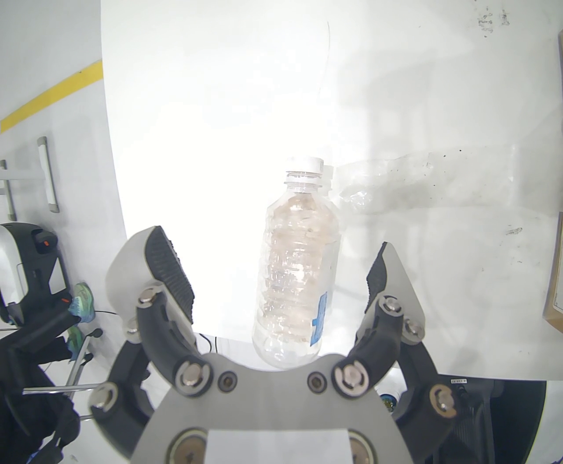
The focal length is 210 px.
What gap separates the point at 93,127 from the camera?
106.2cm

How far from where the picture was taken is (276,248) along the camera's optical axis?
0.214 m

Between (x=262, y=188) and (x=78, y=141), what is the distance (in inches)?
58.67

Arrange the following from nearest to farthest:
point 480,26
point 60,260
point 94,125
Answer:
point 480,26 < point 94,125 < point 60,260

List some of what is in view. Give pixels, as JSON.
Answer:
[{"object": "clear plastic bottle", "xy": [298, 272]}, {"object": "crumpled clear plastic wrap", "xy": [396, 175]}]

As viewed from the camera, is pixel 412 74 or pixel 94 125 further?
pixel 94 125

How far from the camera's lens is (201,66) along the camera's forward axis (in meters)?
0.209

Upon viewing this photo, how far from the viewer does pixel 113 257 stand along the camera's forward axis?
1214 mm

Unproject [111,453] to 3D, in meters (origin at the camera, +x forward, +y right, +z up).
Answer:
(1.727, -1.525, -2.055)

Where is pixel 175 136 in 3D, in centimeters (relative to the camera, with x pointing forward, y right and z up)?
(23.6, -11.2, 11.2)

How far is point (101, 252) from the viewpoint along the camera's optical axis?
1239 millimetres

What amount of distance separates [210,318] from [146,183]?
0.629 feet

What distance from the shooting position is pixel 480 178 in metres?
0.160

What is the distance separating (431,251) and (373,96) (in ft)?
0.473

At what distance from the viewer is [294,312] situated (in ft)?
0.701

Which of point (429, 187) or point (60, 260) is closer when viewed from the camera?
point (429, 187)

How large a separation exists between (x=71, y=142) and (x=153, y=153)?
1.416 metres

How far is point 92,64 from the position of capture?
0.987 metres
